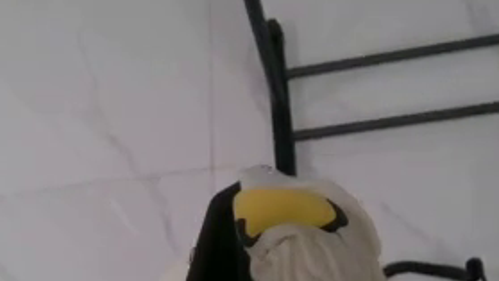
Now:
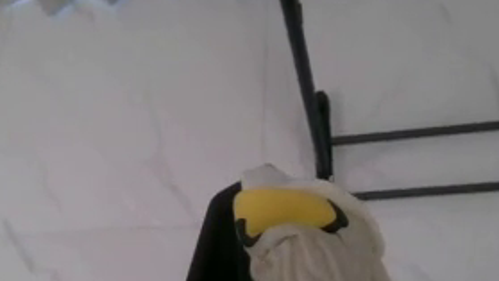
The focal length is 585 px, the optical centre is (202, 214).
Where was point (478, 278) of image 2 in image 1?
[458, 214]
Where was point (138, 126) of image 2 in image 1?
[71, 74]
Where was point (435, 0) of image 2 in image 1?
out of view
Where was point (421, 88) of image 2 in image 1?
[383, 10]
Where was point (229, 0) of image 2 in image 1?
out of view
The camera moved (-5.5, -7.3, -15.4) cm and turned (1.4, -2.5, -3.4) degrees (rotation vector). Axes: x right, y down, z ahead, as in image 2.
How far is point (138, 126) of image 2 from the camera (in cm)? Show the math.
Match in image 1: (71, 74)
Lens distortion: small
Corrected for the turn = (71, 74) rotated by (-1.4, 2.5, 3.4) degrees = (106, 83)
Parallax in y = 83 - 126 = -43 px
Pixels from centre = 83 - 214 = -131 px
Depth = (focal length * move down - pixels from centre * move ahead) / parallax = (585 * (-7.3) - (-131) * (-15.4)) / (-43) = (-4270.5 - 2017.4) / (-43) = -6287.9 / (-43) = 146.2 cm
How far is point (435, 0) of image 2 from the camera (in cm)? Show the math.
Match in image 1: out of view, so can't triangulate
Estimated depth ≈ 136.7 cm
